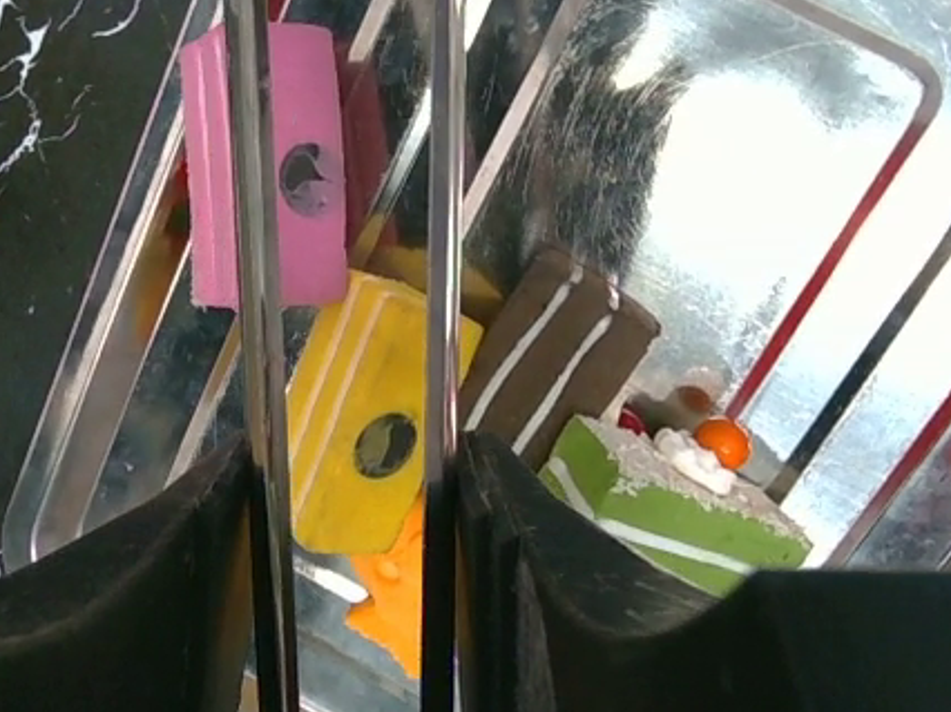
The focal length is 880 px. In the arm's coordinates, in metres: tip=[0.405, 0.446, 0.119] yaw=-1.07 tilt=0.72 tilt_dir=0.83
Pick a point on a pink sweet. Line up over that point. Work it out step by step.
Pink sweet: pixel (302, 50)
Going straight down, the gripper lands at: (432, 370)
Error right in the image ≈ -0.033 m
Error up in the image ≈ 0.073 m
Image right, in the arm's axes = (cos(yaw), sin(yaw)) = (cos(-1.07), sin(-1.07)) = (0.480, -0.877)
Image up, in the arm's axes = (-sin(yaw), cos(yaw)) = (0.877, 0.480)
Move = error right × image right + error up × image up = -0.033 × (0.480, -0.877) + 0.073 × (0.877, 0.480) = (0.048, 0.064) m
New position = tip + move = (0.405, 0.446) + (0.048, 0.064) = (0.453, 0.510) m
Distance to move = √(0.048² + 0.064²) = 0.080 m
Lined up before the move (within 0.02 m)? 0.080 ≥ 0.02, so no
